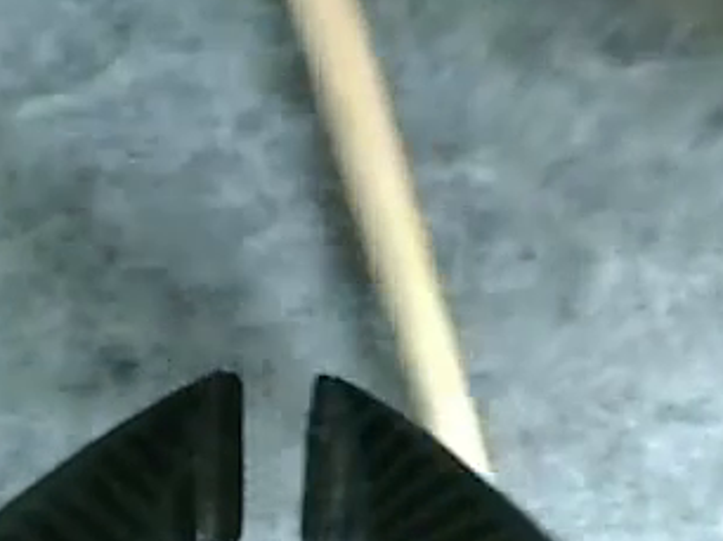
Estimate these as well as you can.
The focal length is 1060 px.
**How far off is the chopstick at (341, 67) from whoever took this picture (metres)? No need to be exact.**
I'd say 0.11 m.

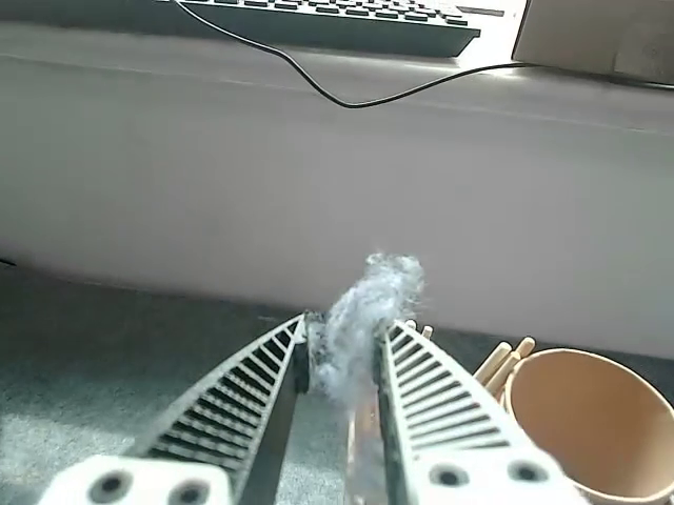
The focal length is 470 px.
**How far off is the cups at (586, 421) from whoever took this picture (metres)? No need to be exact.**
I'd say 0.25 m.

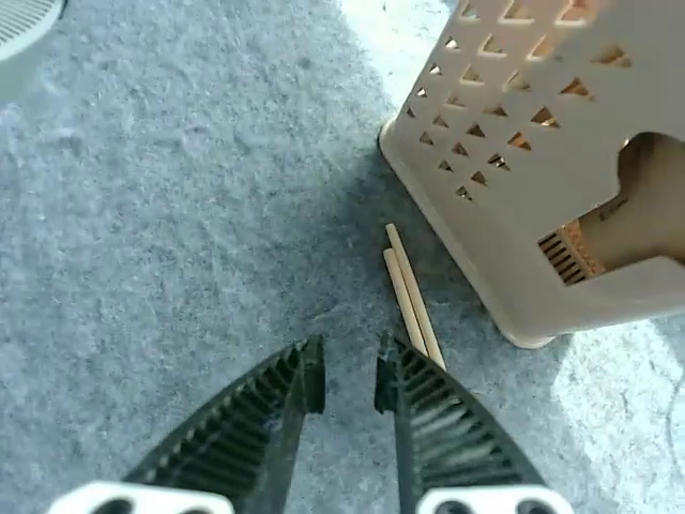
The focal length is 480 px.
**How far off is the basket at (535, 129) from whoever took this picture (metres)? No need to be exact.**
I'd say 0.17 m.

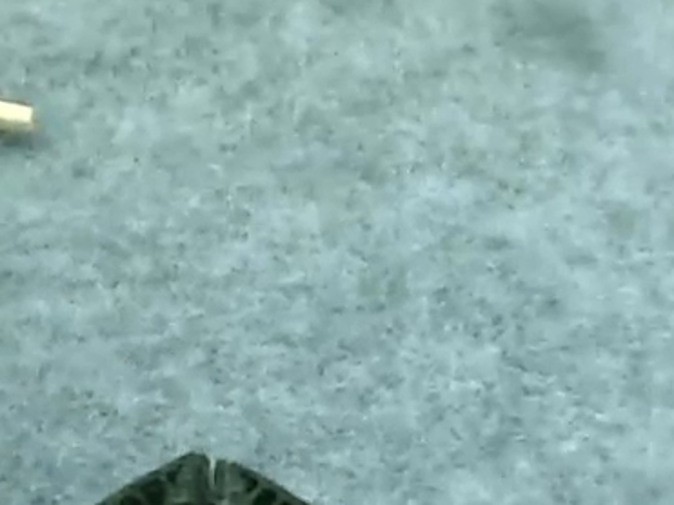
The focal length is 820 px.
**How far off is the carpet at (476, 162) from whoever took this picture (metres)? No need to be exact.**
I'd say 0.16 m.

